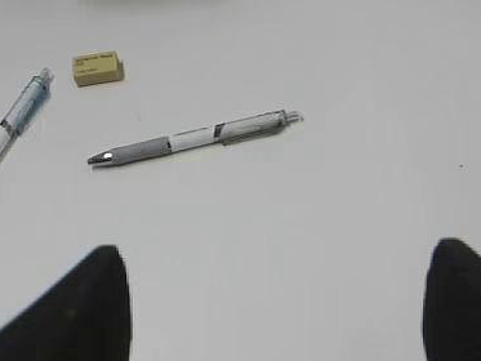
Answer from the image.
**Which vertical edge of the picture, left or right, is furthest from the eraser?**
Right

**If the eraser were pushed directly away from the centre of the photo, which way would it move in the image, left or right?**
Left

